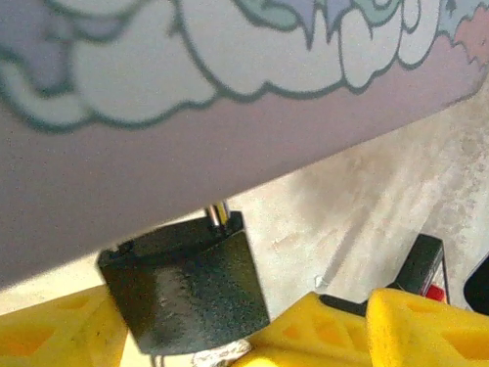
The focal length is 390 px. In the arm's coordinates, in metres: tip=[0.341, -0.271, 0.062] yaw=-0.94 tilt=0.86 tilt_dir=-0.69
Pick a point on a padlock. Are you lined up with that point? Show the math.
Padlock: at (187, 285)
Spot straight below the gripper: (139, 246)
Error right in the image ≈ -0.020 m, after correcting for the viewing angle (in raw pixels, the point is right of the landing spot)
Error up in the image ≈ 0.017 m, after correcting for the viewing angle (in raw pixels, the point is below the landing spot)
Image right, in the arm's axes = (cos(yaw), sin(yaw)) = (cos(-0.94), sin(-0.94)) = (0.590, -0.808)
Image up, in the arm's axes = (-sin(yaw), cos(yaw)) = (0.808, 0.590)
Move = error right × image right + error up × image up = -0.020 × (0.590, -0.808) + 0.017 × (0.808, 0.590) = (0.002, 0.026) m
Goal = tip + move = (0.341, -0.271) + (0.002, 0.026) = (0.343, -0.245) m
Length of the move = √(0.002² + 0.026²) = 0.026 m
Lined up (within 0.02 m)? 0.026 ≥ 0.02, so no
